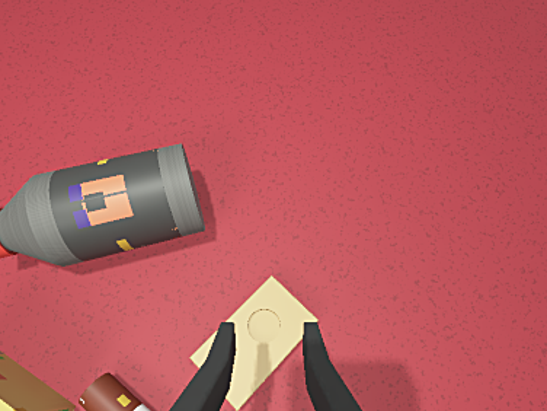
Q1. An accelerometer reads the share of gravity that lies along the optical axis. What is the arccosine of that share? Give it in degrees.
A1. 26 deg

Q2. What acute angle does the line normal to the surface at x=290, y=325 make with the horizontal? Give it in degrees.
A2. 90 deg

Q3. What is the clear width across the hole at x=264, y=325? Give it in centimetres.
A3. 2.0 cm

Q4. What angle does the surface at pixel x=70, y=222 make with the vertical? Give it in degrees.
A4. 54 deg

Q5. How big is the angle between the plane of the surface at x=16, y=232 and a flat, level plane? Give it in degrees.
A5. 47 deg

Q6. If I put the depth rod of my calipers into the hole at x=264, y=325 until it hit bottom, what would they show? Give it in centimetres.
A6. 0.4 cm

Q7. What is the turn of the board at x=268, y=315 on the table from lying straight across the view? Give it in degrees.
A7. 46 deg

